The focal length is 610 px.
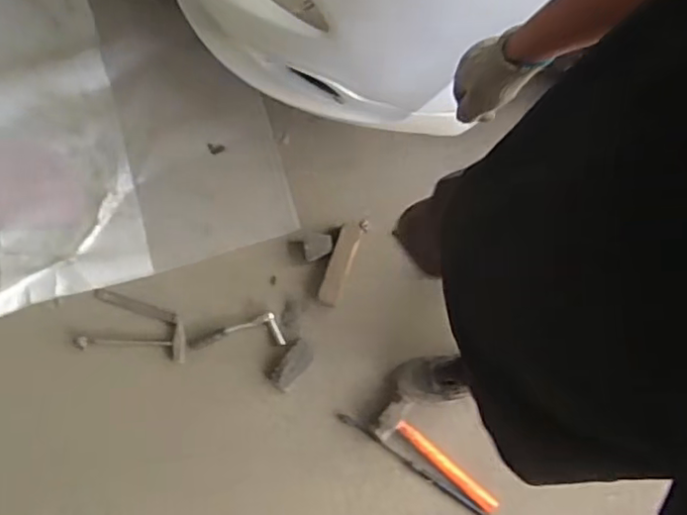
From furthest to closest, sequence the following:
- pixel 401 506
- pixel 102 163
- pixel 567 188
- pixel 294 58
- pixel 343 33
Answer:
pixel 102 163 → pixel 401 506 → pixel 294 58 → pixel 343 33 → pixel 567 188

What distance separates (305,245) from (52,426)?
710mm

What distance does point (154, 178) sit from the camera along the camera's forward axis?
148.3 centimetres

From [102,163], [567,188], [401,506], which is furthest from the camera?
[102,163]

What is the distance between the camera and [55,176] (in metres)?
1.48

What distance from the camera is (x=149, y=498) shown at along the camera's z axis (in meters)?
1.36

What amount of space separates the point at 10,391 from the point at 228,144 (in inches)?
30.22

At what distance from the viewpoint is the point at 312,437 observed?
1.36 m

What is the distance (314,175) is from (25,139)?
701mm

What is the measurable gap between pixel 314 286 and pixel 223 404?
13.14 inches

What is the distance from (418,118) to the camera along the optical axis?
119.6 cm

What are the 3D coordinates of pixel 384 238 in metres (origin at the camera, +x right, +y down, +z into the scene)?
(0.100, -0.047, 1.490)

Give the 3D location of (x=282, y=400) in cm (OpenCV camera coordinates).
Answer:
(-13.5, 31.8, 136.3)

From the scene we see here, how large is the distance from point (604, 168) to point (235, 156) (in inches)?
42.88

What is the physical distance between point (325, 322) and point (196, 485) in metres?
0.46

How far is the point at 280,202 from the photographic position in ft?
4.85

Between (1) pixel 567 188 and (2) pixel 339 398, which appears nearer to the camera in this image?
(1) pixel 567 188

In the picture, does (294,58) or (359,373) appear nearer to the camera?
(294,58)

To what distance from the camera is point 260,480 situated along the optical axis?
1360mm

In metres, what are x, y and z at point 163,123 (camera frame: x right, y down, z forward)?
(-0.446, -0.333, 1.524)

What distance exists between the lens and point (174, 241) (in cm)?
146.5

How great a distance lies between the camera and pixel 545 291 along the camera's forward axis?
0.57m
